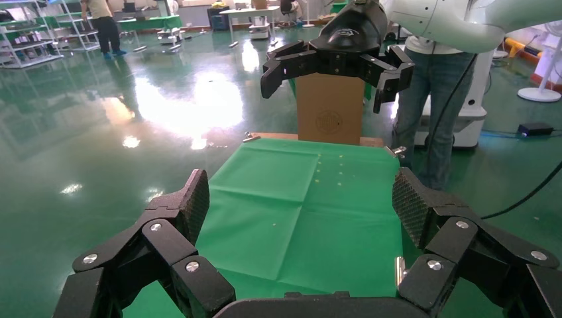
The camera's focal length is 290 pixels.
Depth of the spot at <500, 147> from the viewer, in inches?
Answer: 86.6
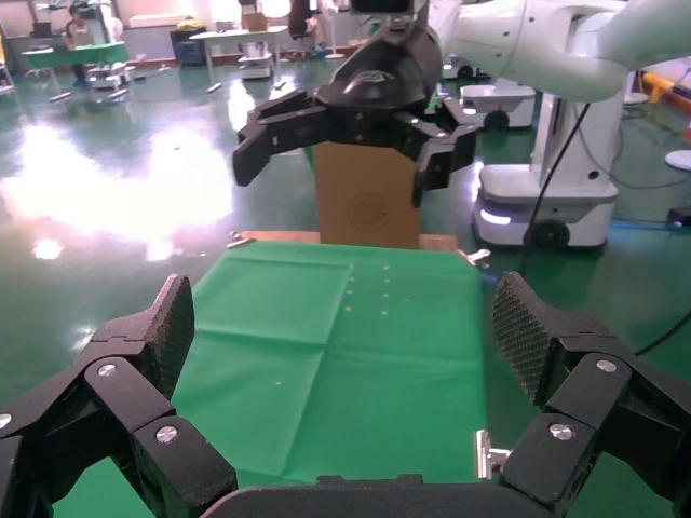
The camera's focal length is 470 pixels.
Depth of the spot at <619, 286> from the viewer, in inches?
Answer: 81.3
